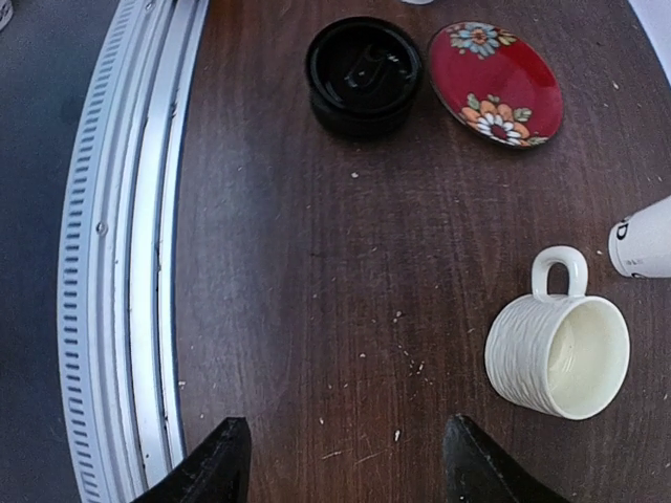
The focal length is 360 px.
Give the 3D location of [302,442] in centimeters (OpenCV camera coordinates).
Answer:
(-3.1, 15.9, 26.1)

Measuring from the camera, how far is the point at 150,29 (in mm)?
312

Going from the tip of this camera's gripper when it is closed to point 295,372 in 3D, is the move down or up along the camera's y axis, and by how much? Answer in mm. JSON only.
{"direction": "down", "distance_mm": 44}

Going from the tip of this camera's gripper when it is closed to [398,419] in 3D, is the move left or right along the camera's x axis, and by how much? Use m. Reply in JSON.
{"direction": "right", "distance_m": 0.046}

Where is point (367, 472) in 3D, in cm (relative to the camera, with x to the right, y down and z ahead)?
(2.2, 18.9, 26.0)

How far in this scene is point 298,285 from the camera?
0.282 metres

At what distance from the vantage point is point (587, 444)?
0.272 metres

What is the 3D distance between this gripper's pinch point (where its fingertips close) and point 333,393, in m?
0.188

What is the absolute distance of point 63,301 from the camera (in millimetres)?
261

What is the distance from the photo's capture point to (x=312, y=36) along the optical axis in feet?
1.058

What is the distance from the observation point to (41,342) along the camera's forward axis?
0.826 ft

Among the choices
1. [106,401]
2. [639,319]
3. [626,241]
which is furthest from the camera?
[639,319]

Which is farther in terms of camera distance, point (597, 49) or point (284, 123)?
point (597, 49)

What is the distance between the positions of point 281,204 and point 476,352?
20.8cm

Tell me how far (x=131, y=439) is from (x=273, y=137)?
0.988 ft

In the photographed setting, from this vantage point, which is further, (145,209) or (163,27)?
(163,27)

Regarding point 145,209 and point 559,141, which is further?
point 559,141

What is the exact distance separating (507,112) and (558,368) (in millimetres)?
253

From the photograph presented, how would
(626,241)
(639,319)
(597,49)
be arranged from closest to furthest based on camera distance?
(626,241) → (639,319) → (597,49)

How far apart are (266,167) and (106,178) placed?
15.9 centimetres

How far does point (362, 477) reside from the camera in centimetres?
25.9

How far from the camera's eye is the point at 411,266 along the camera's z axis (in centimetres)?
29.0

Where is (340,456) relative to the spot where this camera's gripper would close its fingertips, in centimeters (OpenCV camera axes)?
(-0.2, 11.7, 16.9)

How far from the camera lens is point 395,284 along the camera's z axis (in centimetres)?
28.7

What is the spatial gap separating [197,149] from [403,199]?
188mm

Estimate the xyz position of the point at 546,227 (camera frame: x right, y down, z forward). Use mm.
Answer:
(199, -20, 305)

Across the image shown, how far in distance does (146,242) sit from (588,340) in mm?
389
